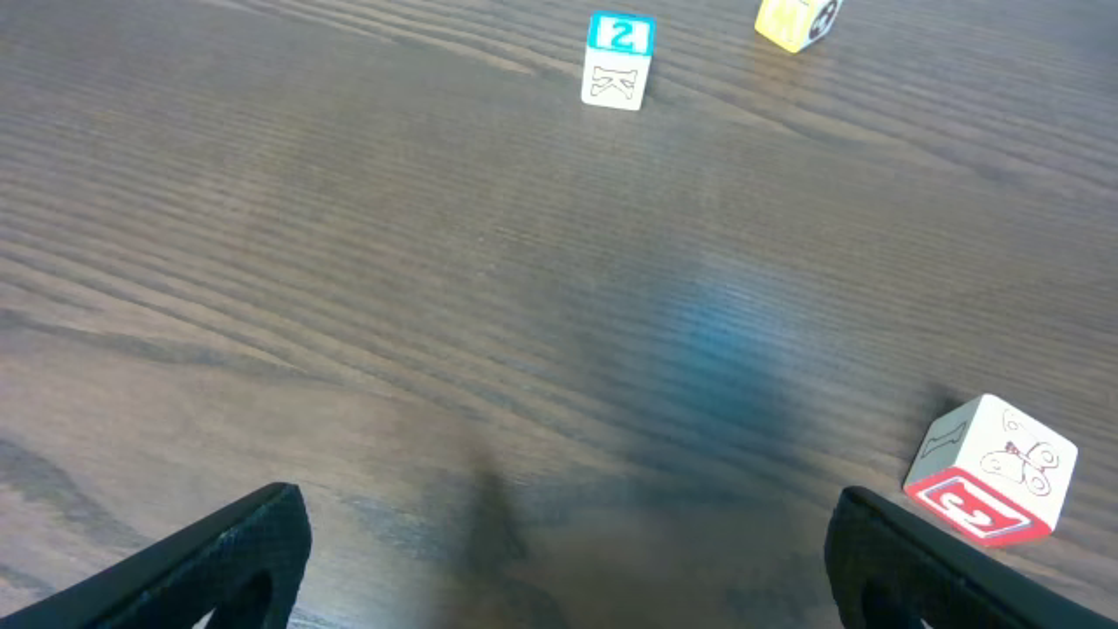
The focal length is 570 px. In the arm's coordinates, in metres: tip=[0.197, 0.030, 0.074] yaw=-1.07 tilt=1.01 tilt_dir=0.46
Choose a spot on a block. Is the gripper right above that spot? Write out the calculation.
Block: pixel (987, 479)
Where the gripper would land: (539, 579)
Gap right in the image ~ 0.128 m
Gap up in the image ~ 0.025 m
Image right, in the arm's axes = (cos(yaw), sin(yaw)) = (cos(-1.07), sin(-1.07)) = (0.480, -0.877)
Image up, in the arm's axes = (-sin(yaw), cos(yaw)) = (0.877, 0.480)
Move = gap right * image right + gap up * image up = 0.128 * (0.480, -0.877) + 0.025 * (0.877, 0.480) = (0.083, -0.100) m
Target = tip + move = (0.197, 0.030) + (0.083, -0.100) = (0.280, -0.070) m
Distance to move = sqrt(0.083**2 + (-0.100)**2) = 0.130 m
Lined up (within 0.02 m)? 0.130 >= 0.02, so no
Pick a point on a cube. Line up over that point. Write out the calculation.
Cube: pixel (778, 25)
Where the gripper would land: (539, 579)
Gap right in the image ~ 0.119 m
Gap up in the image ~ 0.274 m
Image right, in the arm's axes = (cos(yaw), sin(yaw)) = (cos(-1.07), sin(-1.07)) = (0.480, -0.877)
Image up, in the arm's axes = (-sin(yaw), cos(yaw)) = (0.877, 0.480)
Move = gap right * image right + gap up * image up = 0.119 * (0.480, -0.877) + 0.274 * (0.877, 0.480) = (0.297, 0.027) m
Target = tip + move = (0.197, 0.030) + (0.297, 0.027) = (0.494, 0.057) m
Distance to move = sqrt(0.297**2 + 0.027**2) = 0.298 m
Lined up already (within 0.02 m)? 0.298 >= 0.02, so no
